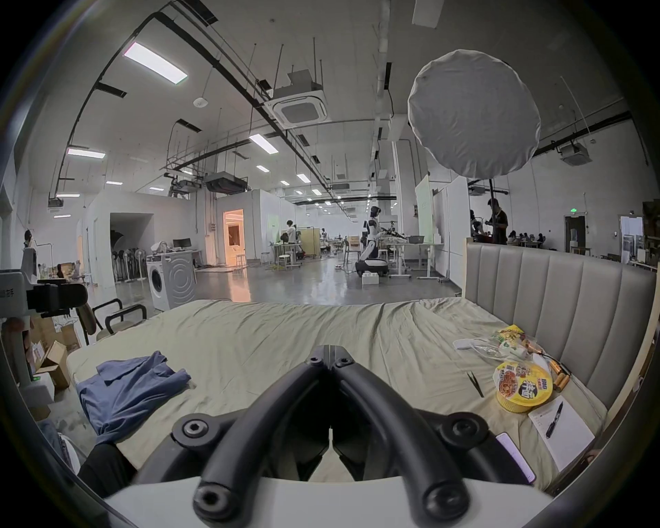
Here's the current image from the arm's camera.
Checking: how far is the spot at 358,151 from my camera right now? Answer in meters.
7.22 m
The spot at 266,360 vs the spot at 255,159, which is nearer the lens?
The spot at 266,360
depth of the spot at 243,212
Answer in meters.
7.03 m
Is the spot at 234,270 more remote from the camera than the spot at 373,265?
Yes
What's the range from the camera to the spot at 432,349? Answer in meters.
0.60 m
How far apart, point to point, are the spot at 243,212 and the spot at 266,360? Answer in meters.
7.55 m
